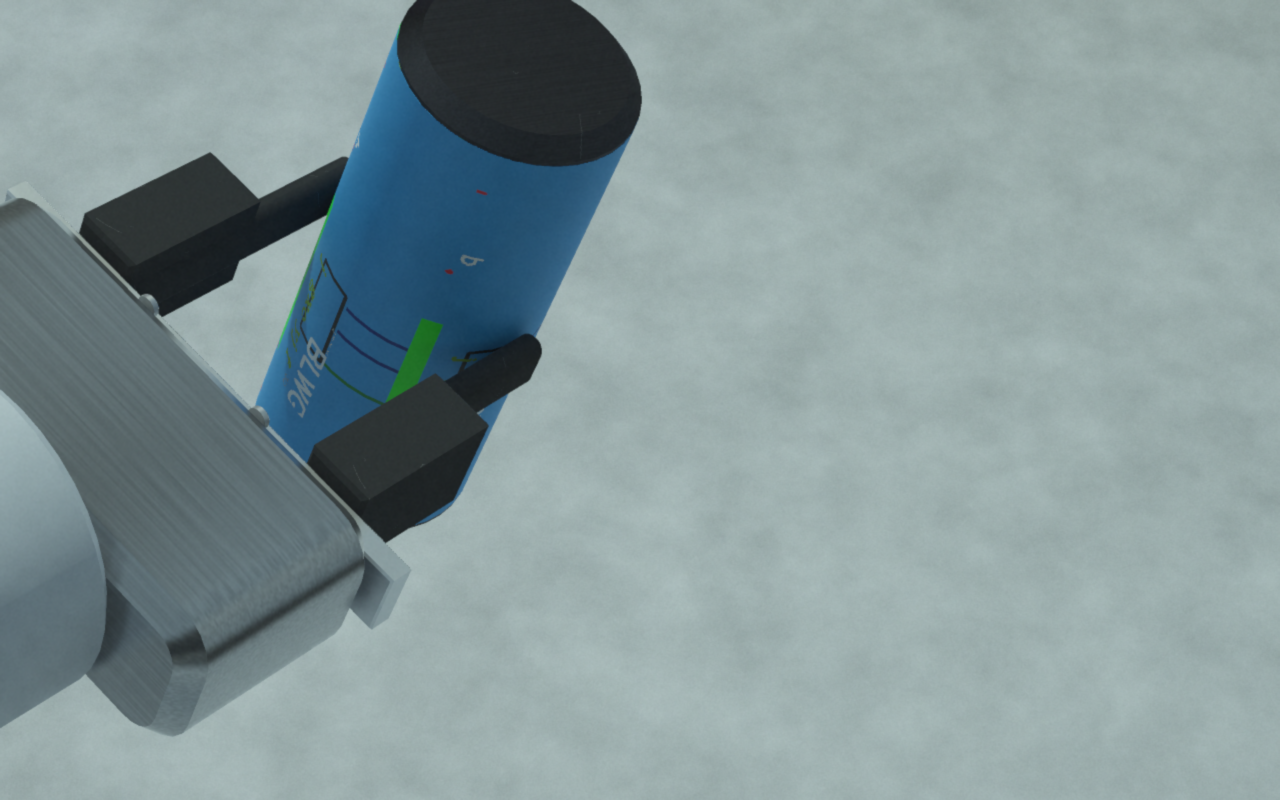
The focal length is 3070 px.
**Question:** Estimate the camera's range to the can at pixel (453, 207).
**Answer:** 63.0 centimetres.

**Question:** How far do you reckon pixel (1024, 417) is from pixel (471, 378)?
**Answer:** 104.3 centimetres.

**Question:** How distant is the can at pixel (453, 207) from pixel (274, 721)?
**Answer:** 93.3 centimetres.

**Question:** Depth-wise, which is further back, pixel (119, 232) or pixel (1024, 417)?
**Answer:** Pixel (1024, 417).

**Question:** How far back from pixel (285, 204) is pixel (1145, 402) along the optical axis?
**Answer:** 100.6 centimetres.

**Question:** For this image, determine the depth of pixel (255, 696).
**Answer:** 154.0 centimetres.

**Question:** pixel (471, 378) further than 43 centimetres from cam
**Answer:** Yes.

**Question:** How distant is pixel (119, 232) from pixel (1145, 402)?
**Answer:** 110.6 centimetres.

